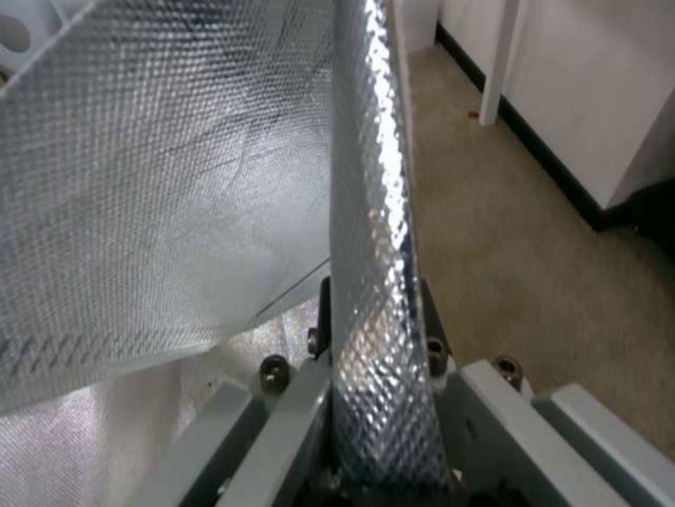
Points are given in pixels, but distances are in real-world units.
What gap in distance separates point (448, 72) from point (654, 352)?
3.173ft

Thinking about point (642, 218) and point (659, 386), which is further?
point (642, 218)

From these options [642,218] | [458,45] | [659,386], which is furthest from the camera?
[458,45]

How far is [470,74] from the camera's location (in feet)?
4.359

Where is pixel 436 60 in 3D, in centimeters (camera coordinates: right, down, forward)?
(40.6, -60.1, 141.4)

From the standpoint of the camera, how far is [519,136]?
1.131 meters

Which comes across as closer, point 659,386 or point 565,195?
point 659,386

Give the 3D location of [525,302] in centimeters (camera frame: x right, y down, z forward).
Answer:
(46.0, 9.2, 83.8)

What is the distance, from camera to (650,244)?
2.938ft

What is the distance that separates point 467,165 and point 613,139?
0.368 m

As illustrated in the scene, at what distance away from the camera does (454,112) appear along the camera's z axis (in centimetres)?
123.1

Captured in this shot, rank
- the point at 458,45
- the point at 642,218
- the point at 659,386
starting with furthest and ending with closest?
1. the point at 458,45
2. the point at 642,218
3. the point at 659,386

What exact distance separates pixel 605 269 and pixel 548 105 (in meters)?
0.388

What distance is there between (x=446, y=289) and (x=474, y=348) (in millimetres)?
134

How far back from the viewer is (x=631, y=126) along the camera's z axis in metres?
0.791

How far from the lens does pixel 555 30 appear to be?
0.931 meters

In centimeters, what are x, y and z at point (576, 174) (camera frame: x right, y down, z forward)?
(67.6, -16.8, 96.6)

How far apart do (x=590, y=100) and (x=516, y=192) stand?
247 millimetres

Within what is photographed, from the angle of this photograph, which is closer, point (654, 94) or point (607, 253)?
point (654, 94)

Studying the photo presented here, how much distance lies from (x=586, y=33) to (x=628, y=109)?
181 mm

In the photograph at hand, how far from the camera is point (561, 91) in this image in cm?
95.3

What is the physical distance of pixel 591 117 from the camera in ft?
2.897

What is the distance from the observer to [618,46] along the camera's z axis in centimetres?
78.2
